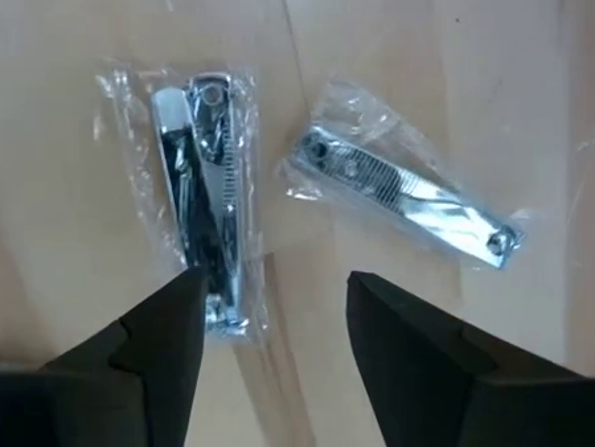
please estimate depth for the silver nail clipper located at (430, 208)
133 mm
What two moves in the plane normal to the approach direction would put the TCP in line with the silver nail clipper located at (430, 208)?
right by 49 mm; up by 10 mm
